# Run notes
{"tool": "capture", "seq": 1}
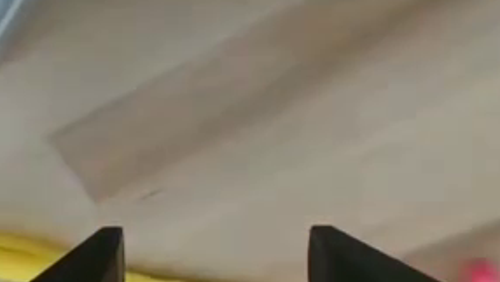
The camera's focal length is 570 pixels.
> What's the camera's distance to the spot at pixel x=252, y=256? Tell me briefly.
Maybe 201 millimeters.
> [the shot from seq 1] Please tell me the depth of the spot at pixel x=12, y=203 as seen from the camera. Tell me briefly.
Roughly 191 millimeters.
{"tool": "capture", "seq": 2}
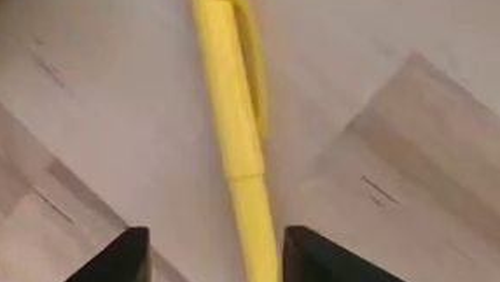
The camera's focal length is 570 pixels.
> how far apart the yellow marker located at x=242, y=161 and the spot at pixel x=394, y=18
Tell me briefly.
It comes to 57 millimeters.
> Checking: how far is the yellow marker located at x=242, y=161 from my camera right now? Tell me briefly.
I'd say 161 millimeters.
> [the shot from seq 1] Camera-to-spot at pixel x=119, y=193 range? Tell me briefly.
That's 190 millimeters.
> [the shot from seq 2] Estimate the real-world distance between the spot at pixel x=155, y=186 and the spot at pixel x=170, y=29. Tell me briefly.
Best guess: 48 millimeters.
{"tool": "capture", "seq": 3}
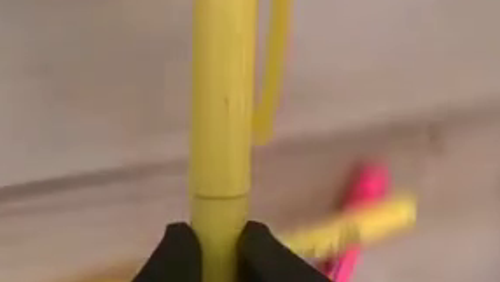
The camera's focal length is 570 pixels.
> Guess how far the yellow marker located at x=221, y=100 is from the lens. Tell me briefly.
Estimated at 96 millimeters.
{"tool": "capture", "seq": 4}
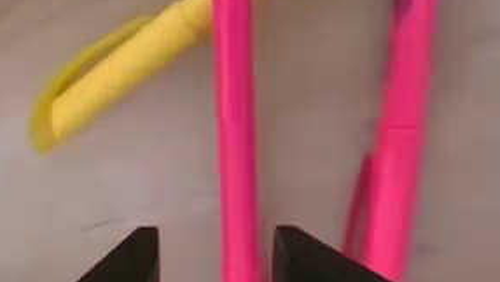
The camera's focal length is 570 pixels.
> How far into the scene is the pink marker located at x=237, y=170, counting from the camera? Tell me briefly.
Depth: 145 millimeters.
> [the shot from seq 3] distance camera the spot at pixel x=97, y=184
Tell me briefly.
It's roughly 155 millimeters from the lens.
